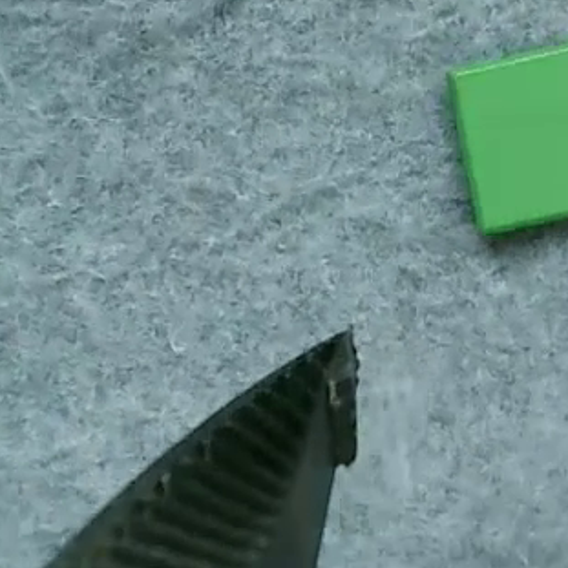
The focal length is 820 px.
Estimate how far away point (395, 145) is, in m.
0.18
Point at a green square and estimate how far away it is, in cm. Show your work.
Pixel: (541, 117)
Edges: (529, 53), (564, 217)
Size in the image = √((564 − 529)² + (217 − 53)²) = 168 px
Physical size ≈ 3.5 cm
Depth = focal length × physical size ÷ size in the image = 820 × 3.5 ÷ 168 = 17.1 cm
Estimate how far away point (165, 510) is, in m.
0.09
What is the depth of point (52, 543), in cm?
20.1
